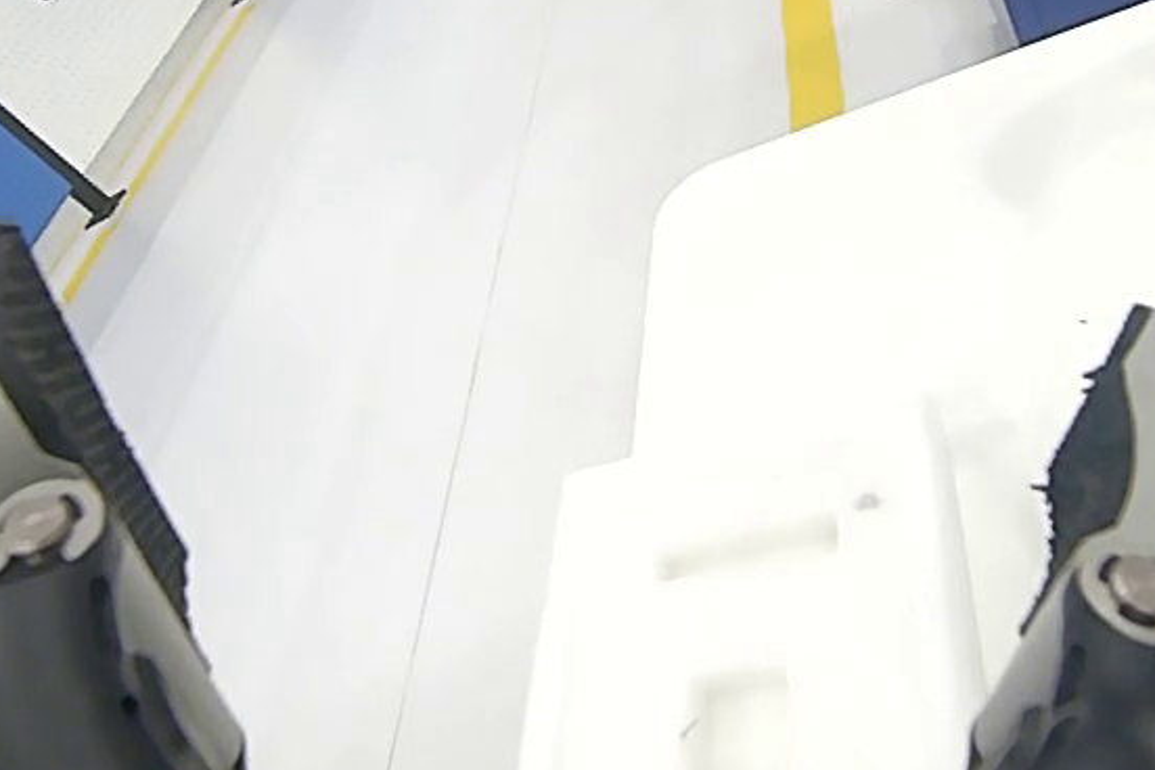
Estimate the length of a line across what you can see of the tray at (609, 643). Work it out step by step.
True size ≈ 20.5 cm
Opposite edges: (529, 701), (973, 626)
Size in pixels = √((973 - 529)² + (701 - 626)²) = 450 px
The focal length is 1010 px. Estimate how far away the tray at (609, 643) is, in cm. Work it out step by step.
Depth = focal length · true size / size in pixels = 1010 · 20.5 / 450 = 46.0 cm
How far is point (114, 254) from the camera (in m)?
3.129
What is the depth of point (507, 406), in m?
1.638
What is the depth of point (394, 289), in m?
2.070
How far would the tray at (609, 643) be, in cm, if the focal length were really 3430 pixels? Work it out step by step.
Depth = focal length · true size / size in pixels = 3430 · 20.5 / 450 = 156.3 cm
